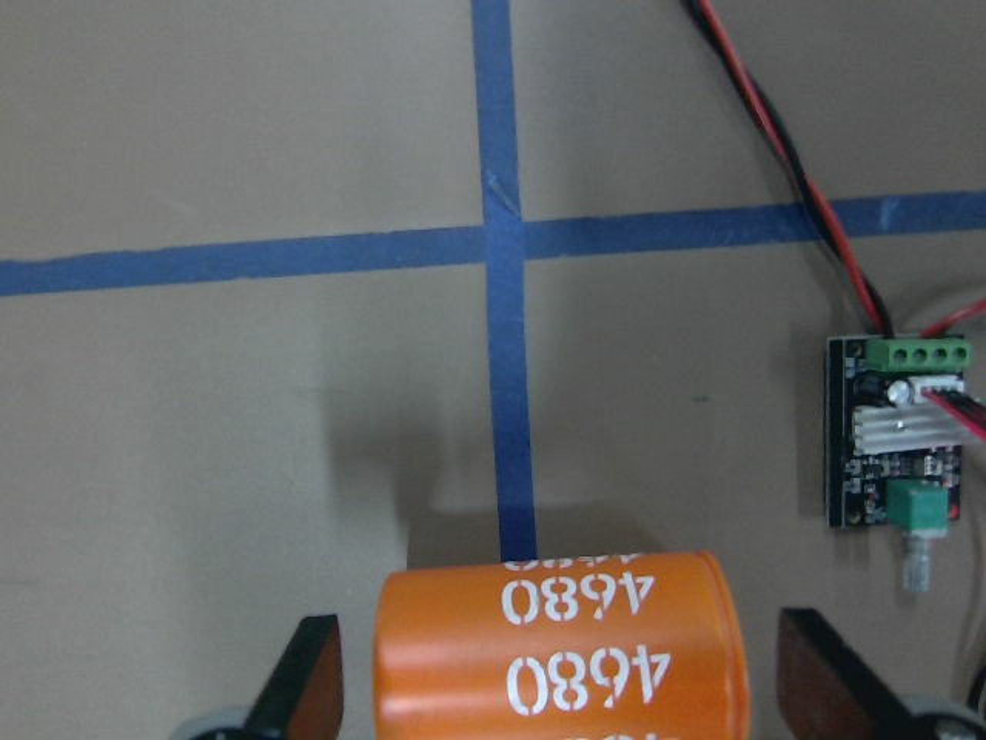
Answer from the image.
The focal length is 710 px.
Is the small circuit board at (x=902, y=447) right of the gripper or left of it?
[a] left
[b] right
b

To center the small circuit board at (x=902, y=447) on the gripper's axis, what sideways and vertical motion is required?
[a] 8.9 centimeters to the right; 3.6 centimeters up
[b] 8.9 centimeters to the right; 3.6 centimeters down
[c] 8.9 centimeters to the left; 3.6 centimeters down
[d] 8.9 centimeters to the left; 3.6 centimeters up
a

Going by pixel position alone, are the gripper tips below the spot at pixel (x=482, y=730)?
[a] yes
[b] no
b

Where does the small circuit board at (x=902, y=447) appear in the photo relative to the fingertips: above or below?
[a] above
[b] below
a

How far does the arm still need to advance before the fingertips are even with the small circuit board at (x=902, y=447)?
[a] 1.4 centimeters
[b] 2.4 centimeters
b

